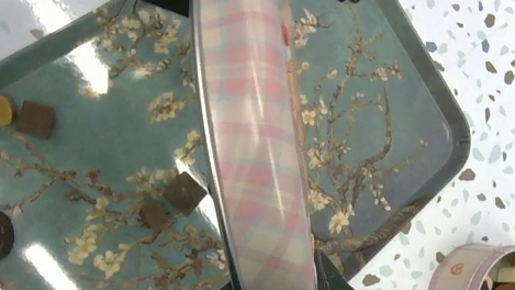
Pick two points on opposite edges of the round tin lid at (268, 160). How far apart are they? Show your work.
True span ≈ 1.6 cm
Opposite edges: (211, 166), (301, 157)
Apparent span = sqrt((301 - 211)^2 + (166 - 157)^2) = 90 px
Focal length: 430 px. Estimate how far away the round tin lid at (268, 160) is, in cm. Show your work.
Depth = focal length * true span / apparent span = 430 * 1.6 / 90 = 7.6 cm
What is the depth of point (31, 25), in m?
0.324
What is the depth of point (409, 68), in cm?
45.4
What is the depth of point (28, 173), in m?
0.317
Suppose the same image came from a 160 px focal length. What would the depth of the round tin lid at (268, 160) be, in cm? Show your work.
Depth = focal length * true span / apparent span = 160 * 1.6 / 90 = 2.8 cm
